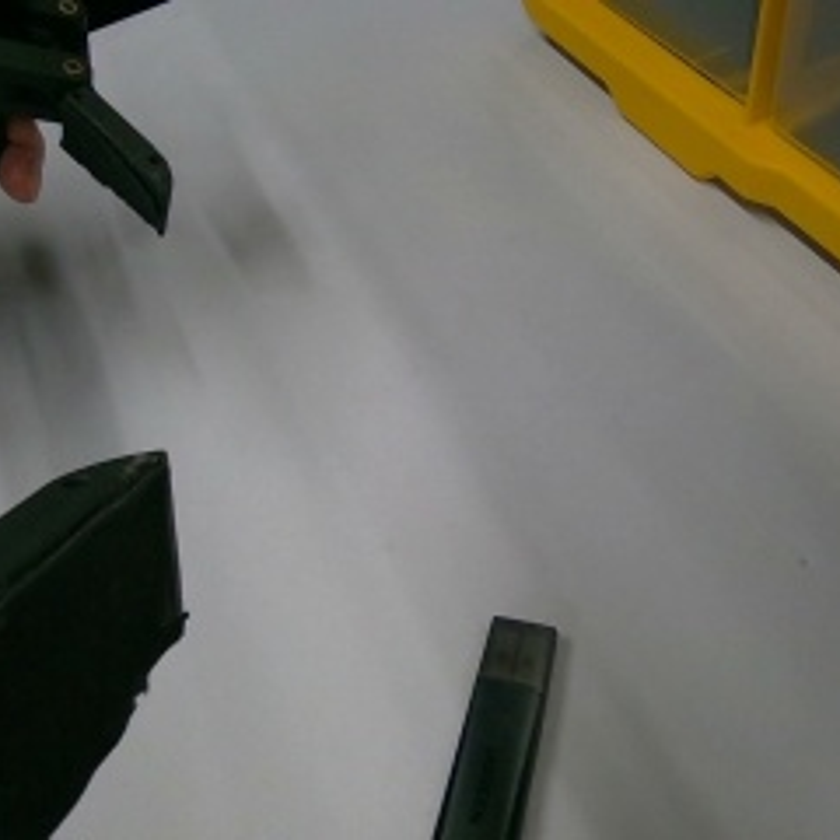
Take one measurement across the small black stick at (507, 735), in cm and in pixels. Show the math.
Actual size ≈ 1.6 cm
Endpoints: (464, 725), (536, 743)
Apparent size = √((536 - 464)² + (743 - 725)²) = 74 px
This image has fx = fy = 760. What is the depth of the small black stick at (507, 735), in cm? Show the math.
Depth = focal length × actual size / apparent size = 760 × 1.6 / 74 = 16.4 cm
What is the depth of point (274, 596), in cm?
20.5
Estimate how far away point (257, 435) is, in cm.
23.6
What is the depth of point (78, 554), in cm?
6.8
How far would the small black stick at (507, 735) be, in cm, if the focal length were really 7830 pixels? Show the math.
Depth = focal length × actual size / apparent size = 7830 × 1.6 / 74 = 169.3 cm
